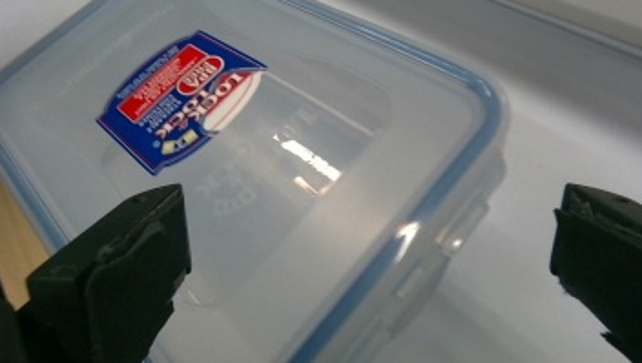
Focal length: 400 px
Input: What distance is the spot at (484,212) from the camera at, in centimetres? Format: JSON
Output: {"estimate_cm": 16.0}
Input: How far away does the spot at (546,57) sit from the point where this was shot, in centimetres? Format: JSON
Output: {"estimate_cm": 19.1}
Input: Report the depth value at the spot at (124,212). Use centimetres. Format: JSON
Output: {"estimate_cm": 7.1}
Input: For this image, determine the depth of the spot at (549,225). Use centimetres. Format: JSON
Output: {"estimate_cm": 15.4}
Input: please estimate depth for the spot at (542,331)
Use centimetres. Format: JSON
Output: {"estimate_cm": 13.8}
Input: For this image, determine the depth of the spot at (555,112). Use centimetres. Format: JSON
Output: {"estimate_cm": 17.6}
